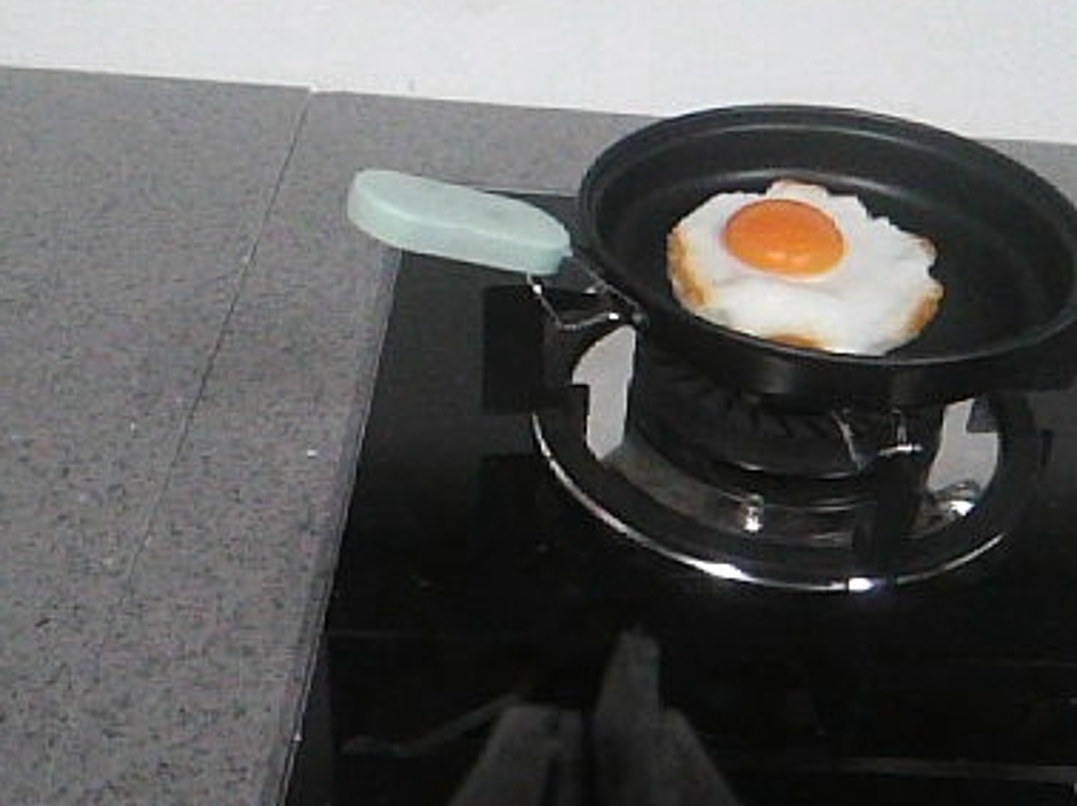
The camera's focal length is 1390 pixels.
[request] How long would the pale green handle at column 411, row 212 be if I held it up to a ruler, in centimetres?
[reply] ~6.3 centimetres
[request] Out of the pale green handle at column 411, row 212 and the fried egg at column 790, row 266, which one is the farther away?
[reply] the fried egg
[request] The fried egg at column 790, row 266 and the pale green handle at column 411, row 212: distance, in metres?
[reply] ~0.133 metres
